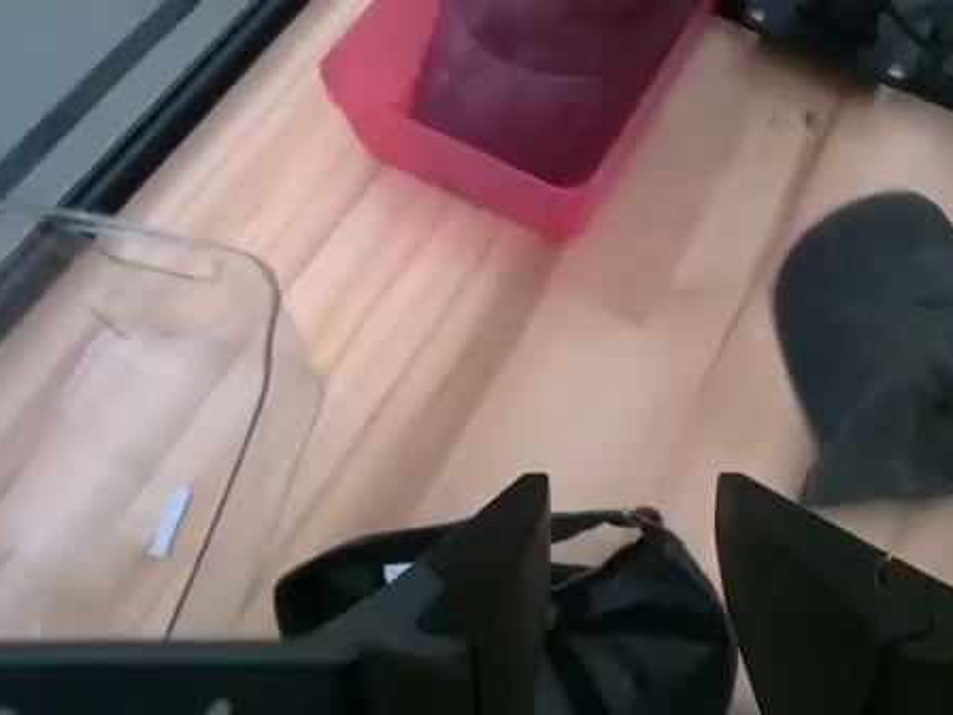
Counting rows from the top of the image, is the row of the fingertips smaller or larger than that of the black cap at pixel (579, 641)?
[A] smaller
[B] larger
A
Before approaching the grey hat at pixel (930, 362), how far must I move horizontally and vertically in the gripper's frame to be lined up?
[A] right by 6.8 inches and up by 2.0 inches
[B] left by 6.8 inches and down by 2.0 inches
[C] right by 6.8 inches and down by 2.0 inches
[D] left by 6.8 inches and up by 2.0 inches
C
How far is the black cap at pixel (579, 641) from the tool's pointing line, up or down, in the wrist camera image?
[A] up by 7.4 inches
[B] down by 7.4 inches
B
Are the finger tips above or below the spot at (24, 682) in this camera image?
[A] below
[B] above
B
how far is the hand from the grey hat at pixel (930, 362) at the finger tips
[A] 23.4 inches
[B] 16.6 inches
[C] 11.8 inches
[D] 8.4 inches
C
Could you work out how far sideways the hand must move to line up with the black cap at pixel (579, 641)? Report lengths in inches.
left by 0.3 inches
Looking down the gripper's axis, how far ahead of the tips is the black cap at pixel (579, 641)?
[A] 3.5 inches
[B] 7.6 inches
B
